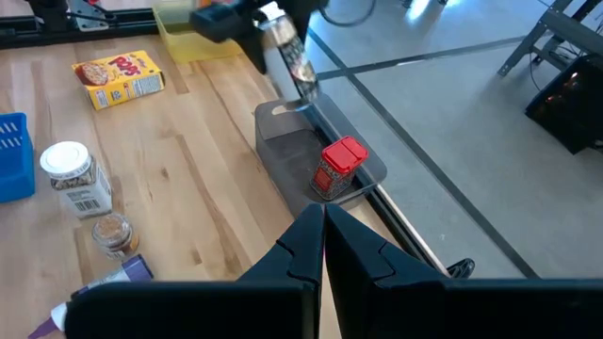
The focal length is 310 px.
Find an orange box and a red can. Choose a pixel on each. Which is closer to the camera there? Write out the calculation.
Orange box: pixel (120, 78), depth ≈ 50.5 cm
Red can: pixel (346, 153), depth ≈ 44.6 cm
Compare the depths: 44.6 < 50.5
Closer to the camera: red can
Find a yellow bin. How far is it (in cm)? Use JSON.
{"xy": [189, 46], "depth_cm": 59.9}
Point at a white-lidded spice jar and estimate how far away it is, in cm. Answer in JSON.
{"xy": [73, 170], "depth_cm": 32.7}
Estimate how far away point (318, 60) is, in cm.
225.8
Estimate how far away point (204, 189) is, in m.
0.463
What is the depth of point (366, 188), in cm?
46.7
